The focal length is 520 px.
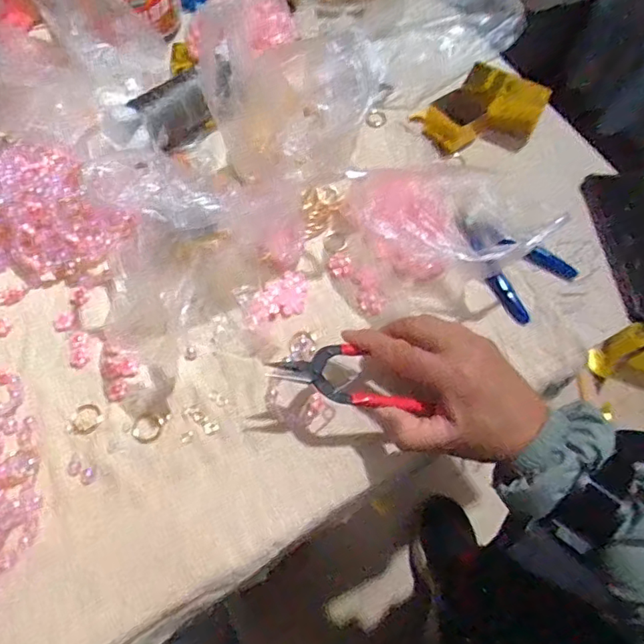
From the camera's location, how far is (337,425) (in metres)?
0.41

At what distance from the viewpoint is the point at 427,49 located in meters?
0.57

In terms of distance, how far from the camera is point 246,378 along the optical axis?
41.8 cm

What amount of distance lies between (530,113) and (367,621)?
0.75 m

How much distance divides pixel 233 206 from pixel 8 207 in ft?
0.61

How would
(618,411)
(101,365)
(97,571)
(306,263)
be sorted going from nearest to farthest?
(97,571) → (101,365) → (306,263) → (618,411)

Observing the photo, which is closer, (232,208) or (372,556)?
(232,208)

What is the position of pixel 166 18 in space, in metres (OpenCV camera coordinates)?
(-0.166, -0.324, 0.542)

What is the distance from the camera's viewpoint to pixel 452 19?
0.57 metres

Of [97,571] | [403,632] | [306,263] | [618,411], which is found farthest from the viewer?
[618,411]

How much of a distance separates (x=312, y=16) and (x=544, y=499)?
1.830 ft

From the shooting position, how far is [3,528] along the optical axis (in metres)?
0.36

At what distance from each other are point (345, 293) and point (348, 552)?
55.4 centimetres

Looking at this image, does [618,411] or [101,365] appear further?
[618,411]

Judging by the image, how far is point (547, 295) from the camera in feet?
1.55

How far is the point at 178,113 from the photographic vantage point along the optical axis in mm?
480

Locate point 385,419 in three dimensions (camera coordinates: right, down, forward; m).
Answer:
(0.044, 0.068, 0.366)

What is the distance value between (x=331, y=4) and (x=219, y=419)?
498mm

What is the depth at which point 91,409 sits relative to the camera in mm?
402

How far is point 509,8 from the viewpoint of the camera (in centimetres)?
58.6

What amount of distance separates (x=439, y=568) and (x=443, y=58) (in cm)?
72.6

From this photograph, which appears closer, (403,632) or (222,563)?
(222,563)

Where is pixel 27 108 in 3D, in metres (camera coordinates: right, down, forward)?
(-0.257, -0.186, 0.443)
